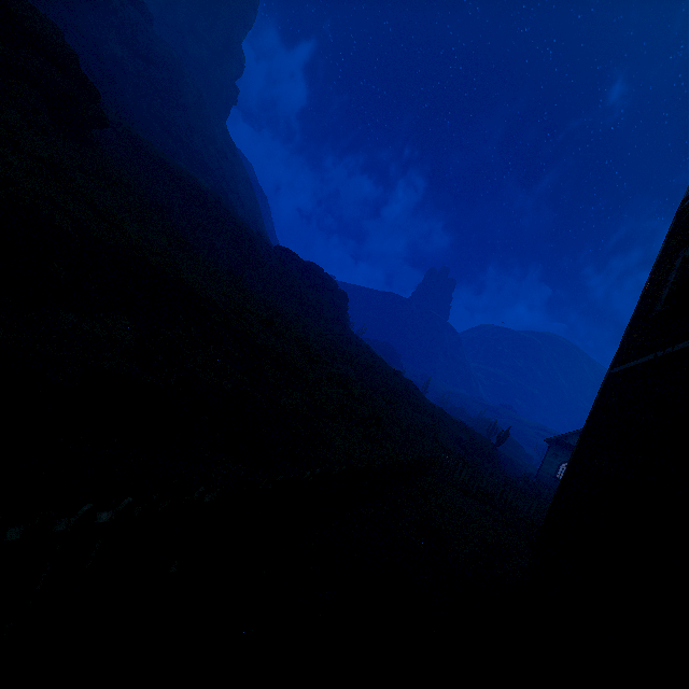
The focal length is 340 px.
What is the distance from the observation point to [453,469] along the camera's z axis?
15430 mm

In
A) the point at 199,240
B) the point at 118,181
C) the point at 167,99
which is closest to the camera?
the point at 118,181

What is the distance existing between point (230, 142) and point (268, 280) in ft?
132

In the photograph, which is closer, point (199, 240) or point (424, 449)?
point (424, 449)

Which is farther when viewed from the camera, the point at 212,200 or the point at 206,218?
the point at 212,200

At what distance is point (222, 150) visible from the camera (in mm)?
53656

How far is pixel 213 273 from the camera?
1623cm

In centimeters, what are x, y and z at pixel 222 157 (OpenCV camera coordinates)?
(-1867, -2853, 5262)

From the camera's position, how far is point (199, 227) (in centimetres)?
2531

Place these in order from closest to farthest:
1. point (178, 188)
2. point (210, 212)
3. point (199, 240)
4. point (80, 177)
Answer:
1. point (80, 177)
2. point (199, 240)
3. point (178, 188)
4. point (210, 212)

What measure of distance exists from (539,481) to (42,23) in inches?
1850

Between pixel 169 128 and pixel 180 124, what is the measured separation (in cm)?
316

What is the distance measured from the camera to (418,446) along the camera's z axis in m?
17.0

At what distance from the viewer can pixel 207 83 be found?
58.2m

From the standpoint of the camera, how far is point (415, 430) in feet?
62.8

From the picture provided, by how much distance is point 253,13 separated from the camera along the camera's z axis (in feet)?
202

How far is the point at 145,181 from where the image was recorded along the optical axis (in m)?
21.8

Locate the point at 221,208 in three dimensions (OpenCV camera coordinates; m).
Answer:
(-11.22, -12.40, 31.36)

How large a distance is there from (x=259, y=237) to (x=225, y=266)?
15.2 meters

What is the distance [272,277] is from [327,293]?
13.7 meters

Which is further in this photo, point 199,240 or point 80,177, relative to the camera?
point 199,240

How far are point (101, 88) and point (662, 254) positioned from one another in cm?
4049

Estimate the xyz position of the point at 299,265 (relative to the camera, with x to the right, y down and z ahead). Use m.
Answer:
(-5.79, -10.25, 44.62)
